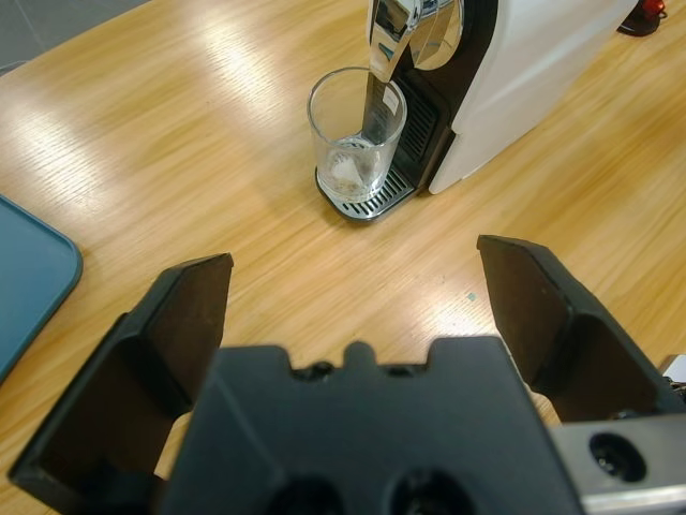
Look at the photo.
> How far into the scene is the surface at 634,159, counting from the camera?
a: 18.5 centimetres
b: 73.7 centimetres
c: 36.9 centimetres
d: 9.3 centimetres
c
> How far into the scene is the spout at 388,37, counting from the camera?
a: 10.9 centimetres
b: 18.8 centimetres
b
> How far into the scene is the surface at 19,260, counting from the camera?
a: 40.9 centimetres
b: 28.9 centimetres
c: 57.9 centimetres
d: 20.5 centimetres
b
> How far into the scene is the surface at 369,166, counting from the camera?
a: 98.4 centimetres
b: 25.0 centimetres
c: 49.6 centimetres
b
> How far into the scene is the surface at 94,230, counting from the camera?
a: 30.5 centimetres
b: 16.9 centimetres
a
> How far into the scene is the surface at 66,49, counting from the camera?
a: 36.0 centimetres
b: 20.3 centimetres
a
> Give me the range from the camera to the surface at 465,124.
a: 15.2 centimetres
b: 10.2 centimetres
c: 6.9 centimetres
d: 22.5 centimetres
d
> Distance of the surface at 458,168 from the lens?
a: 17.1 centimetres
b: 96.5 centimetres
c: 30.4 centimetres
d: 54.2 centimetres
c
